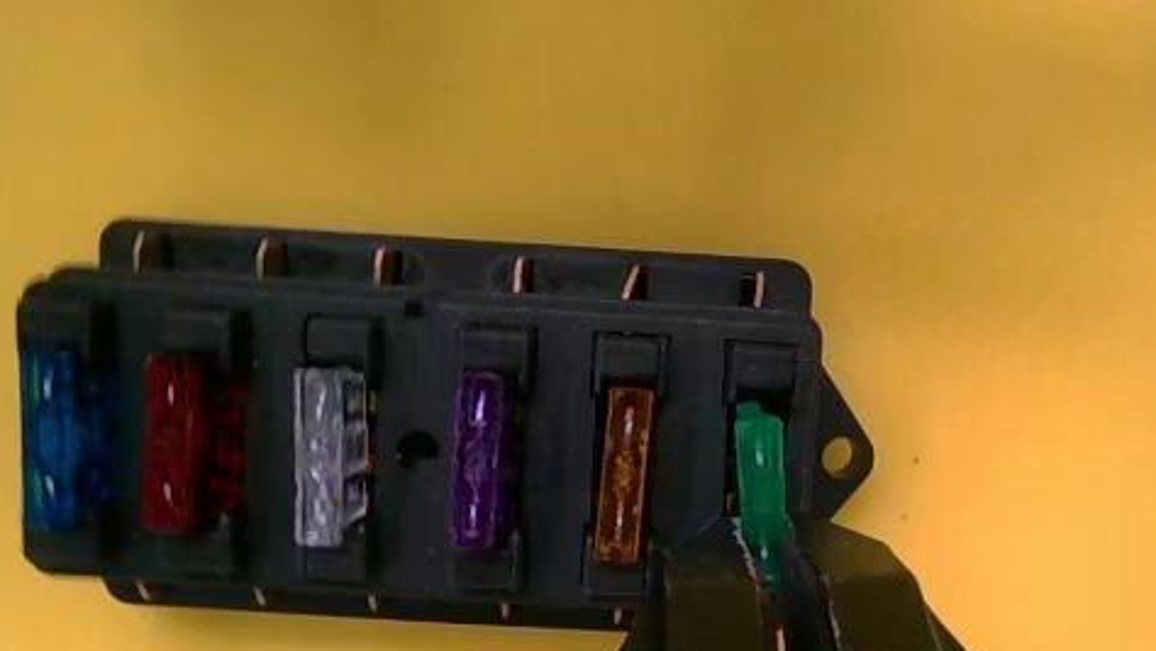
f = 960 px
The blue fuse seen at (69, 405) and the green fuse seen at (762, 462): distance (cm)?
8.2 cm.
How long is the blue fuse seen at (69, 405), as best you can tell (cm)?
2.1 cm.
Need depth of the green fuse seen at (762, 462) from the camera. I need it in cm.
9.8 cm.
